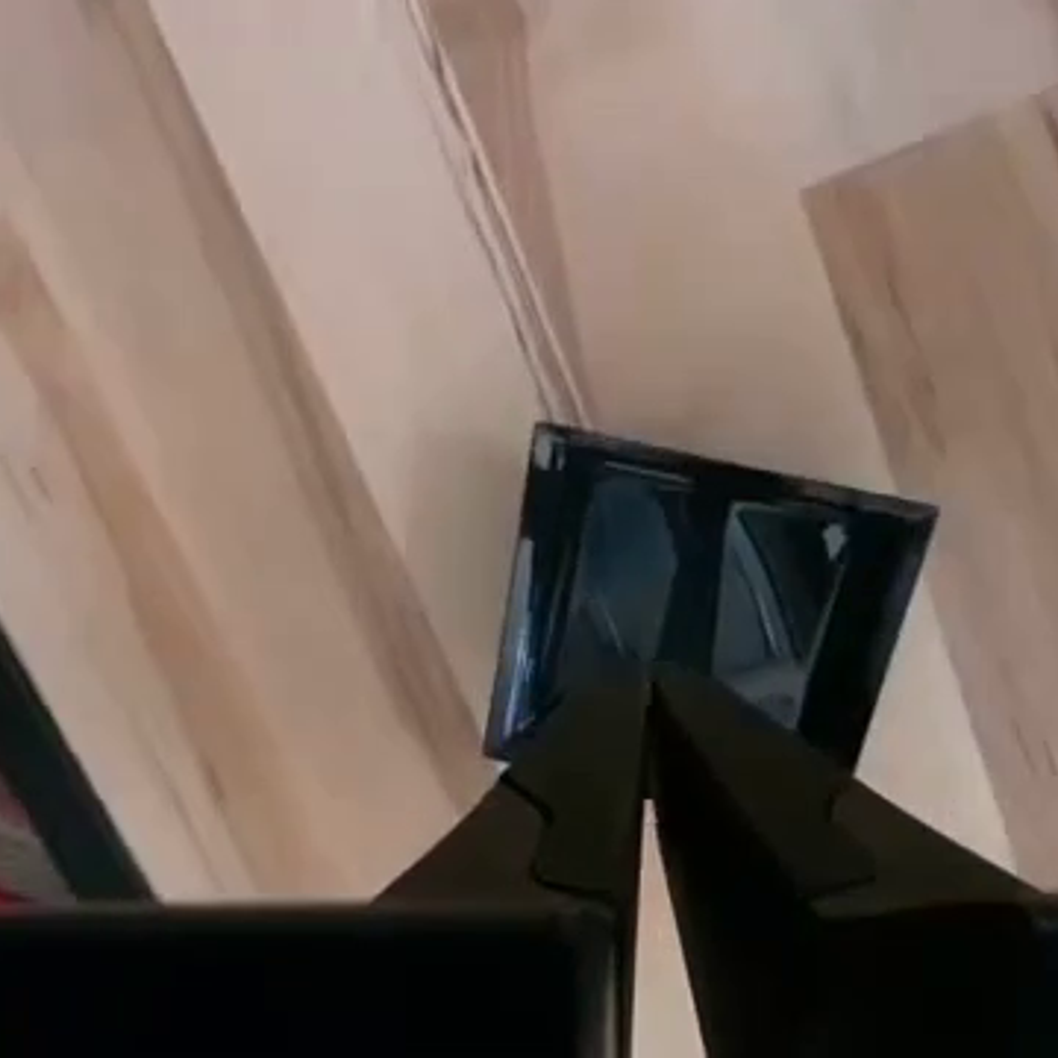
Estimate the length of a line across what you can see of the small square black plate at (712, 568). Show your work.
Actual span ≈ 6.1 cm
Edge pixels: (511, 589), (888, 652)
Apparent span = sqrt((888 - 511)^2 + (652 - 589)^2) = 382 px
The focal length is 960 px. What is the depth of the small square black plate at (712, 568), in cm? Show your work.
Depth = focal length * actual span / apparent span = 960 * 6.1 / 382 = 15.3 cm
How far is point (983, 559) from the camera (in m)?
0.154
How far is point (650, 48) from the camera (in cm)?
14.2
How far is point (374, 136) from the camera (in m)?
0.156
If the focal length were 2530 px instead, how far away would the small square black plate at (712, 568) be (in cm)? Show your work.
Depth = focal length * actual span / apparent span = 2530 * 6.1 / 382 = 40.4 cm
